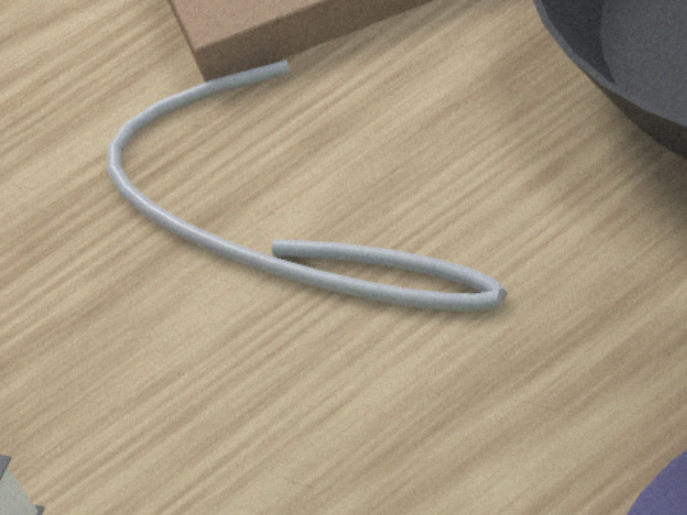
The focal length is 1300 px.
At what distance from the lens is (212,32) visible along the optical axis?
0.56 metres

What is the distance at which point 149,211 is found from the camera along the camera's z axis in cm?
52.1

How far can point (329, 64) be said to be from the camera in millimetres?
570

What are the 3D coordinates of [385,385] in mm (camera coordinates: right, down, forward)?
(14, 44, 453)

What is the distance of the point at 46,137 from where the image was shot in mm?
573

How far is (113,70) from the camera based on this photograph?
1.955ft

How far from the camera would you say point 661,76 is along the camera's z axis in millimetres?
521

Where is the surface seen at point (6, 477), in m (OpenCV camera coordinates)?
(-0.110, 0.072, 0.421)

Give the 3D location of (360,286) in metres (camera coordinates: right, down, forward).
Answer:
(0.006, 0.010, 0.475)

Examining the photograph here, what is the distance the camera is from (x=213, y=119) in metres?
0.56

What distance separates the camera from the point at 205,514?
0.43 meters

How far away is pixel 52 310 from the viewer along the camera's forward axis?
0.50 meters
